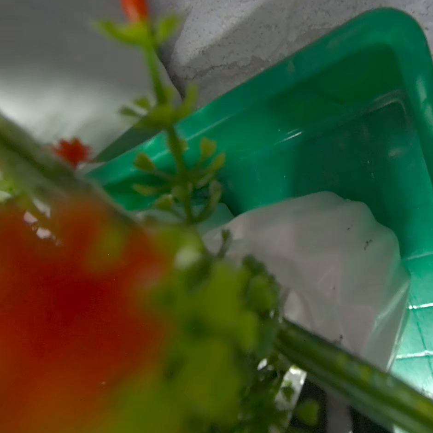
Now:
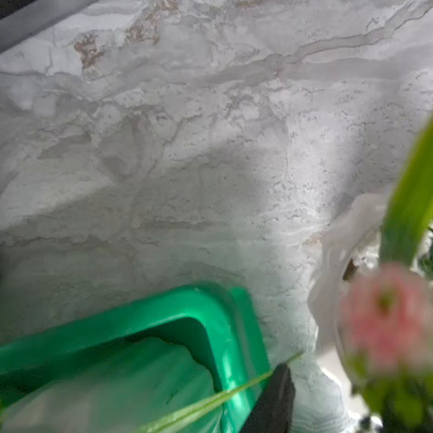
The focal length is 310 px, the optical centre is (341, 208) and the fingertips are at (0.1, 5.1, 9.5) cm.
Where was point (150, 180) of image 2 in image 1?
out of view
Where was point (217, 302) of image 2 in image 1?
[407, 19]
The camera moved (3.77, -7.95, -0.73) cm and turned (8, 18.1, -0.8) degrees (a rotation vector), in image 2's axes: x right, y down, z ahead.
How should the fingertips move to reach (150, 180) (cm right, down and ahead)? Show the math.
In image 1: out of view, so can't triangulate
Depth ≈ 18.6 cm
Right of the camera ≈ -11.5 cm
Down from the camera ≈ -1.5 cm
Offset = (right, down, depth) - fingertips = (-11.5, -1.5, 18.6) - (0.1, 5.1, 9.5) = (-11.6, -6.6, 9.1) cm
Would closing now pinch that exact spot? no
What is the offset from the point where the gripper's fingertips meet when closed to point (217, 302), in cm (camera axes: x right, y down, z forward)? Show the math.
In image 1: (407, 19)
Lens distortion: small
Without the rotation = (407, 19) rotated by (-8, -18.1, 0.8) degrees = (309, 77)
Disparity in y = 77 - 302 = -225 px
Pixels from centre = 77 - 208 = -131 px
Depth = (focal length * move down - pixels from centre * move ahead) / disparity = (310 * (-7.95) - (-131) * (-0.73)) / (-225) = (-2464.5 - 95.63) / (-225) = -2560.13 / (-225) = 11.4 cm
Right of the camera ≈ -4.6 cm
Down from the camera ≈ 3.3 cm
Offset = (right, down, depth) - fingertips = (-4.6, 3.3, 11.4) - (0.1, 5.1, 9.5) = (-4.7, -1.8, 1.9) cm
Would closing now pinch that exact spot? no
